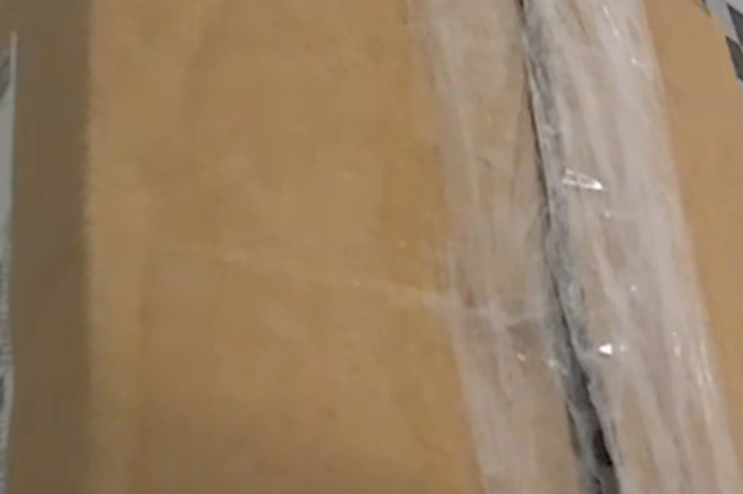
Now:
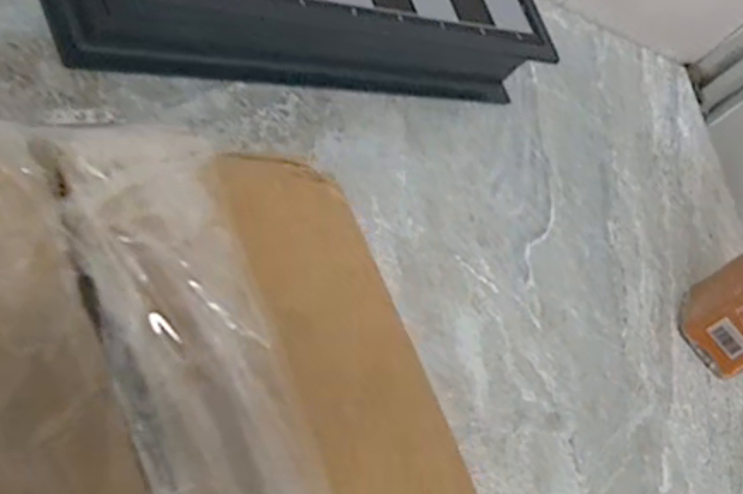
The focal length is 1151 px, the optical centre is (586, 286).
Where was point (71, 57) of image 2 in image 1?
hidden
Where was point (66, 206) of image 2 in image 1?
moved
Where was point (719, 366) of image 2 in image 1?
out of view
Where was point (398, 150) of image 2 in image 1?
hidden
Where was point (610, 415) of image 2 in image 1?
out of view
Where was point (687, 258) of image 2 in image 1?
out of view
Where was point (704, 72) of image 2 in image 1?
out of view
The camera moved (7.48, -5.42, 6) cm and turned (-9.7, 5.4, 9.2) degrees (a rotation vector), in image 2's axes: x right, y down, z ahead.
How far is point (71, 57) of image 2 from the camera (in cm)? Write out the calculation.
In image 1: hidden, so can't triangulate
Depth by eye: about 39.1 cm
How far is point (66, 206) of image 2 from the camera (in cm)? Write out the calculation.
In image 1: it moved, so can't triangulate
Depth by eye: about 15.3 cm
